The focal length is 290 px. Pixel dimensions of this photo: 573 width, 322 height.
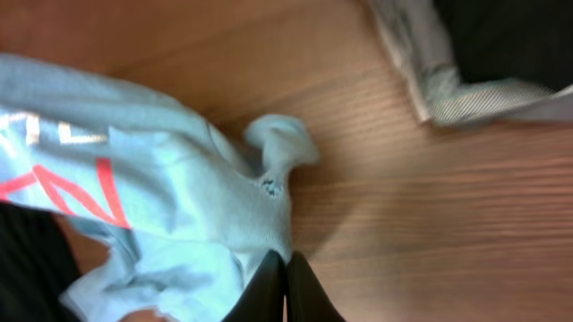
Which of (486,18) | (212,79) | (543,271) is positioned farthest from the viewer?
(212,79)

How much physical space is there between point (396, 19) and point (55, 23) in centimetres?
54.3

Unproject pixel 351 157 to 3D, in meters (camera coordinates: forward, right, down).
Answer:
(0.328, 0.076, -0.002)

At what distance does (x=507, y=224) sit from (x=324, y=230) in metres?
0.181

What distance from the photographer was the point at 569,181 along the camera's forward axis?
26.5 centimetres

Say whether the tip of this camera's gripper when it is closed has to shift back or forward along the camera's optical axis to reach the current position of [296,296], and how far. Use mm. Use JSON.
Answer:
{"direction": "back", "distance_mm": 30}

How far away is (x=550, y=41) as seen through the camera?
17.7 cm

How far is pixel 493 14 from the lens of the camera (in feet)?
0.611

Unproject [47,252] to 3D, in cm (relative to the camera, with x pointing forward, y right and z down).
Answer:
(47.7, -39.3, 15.4)

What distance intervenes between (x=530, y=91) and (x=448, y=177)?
0.358ft

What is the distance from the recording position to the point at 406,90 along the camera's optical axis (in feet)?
1.015

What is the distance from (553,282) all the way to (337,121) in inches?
10.07

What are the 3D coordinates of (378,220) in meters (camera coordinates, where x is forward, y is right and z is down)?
(0.319, 0.104, 0.067)

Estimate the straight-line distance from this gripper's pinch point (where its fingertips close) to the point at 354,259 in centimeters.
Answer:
25.8

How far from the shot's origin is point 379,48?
1.043 ft

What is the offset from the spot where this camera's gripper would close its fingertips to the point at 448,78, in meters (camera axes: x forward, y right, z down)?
(0.130, 0.129, -0.098)

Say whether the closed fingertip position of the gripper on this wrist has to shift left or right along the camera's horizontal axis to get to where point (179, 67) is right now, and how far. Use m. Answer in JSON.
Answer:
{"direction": "left", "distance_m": 0.145}

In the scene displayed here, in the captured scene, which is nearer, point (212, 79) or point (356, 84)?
point (356, 84)

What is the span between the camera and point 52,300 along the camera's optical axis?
0.469 metres

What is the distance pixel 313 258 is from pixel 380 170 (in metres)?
0.128

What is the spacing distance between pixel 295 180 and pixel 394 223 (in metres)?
0.121

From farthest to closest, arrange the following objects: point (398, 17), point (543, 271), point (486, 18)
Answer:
point (543, 271)
point (398, 17)
point (486, 18)

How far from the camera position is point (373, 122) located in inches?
12.60

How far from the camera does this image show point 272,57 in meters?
0.358

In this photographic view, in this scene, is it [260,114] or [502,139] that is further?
[260,114]

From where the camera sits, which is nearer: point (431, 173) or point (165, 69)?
point (431, 173)

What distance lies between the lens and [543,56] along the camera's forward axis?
0.178m
